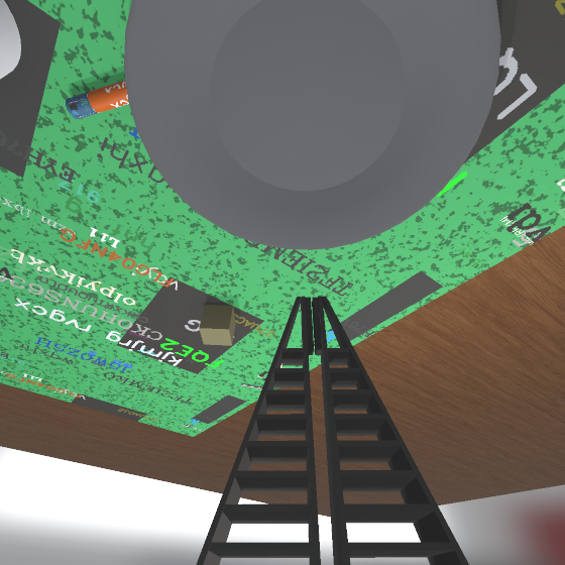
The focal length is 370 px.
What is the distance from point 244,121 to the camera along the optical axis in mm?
272

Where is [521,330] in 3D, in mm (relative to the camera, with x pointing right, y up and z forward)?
(1145, -230, 1767)

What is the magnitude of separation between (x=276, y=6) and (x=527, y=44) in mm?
158

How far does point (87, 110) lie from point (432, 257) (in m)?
0.324

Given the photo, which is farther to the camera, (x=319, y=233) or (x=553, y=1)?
(x=319, y=233)

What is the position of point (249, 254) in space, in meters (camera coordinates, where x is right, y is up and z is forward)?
(-0.034, 0.029, 0.379)

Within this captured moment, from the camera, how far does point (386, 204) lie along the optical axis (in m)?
0.306

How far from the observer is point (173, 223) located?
13.89 inches

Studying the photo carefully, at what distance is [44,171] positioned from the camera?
0.316m

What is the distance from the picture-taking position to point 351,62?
24.0 centimetres

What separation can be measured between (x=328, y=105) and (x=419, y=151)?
76mm

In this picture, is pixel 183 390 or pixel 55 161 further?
pixel 183 390

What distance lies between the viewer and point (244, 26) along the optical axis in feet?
0.748

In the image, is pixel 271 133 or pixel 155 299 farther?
pixel 155 299

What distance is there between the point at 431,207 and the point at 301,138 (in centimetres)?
13.3

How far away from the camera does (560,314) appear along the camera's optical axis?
1663 millimetres

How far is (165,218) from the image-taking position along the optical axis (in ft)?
1.144
